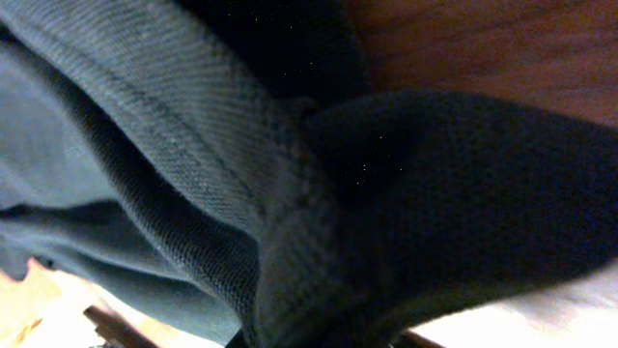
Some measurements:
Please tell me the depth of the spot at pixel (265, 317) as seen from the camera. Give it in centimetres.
6.5 cm.
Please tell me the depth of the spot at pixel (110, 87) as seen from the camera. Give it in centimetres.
9.2 cm.
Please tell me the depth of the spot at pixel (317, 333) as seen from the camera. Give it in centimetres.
6.0 cm.
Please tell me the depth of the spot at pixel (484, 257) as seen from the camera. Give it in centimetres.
6.0 cm.
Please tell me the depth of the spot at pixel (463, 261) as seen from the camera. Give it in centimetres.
6.1 cm.
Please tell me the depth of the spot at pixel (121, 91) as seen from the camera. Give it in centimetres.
9.1 cm.
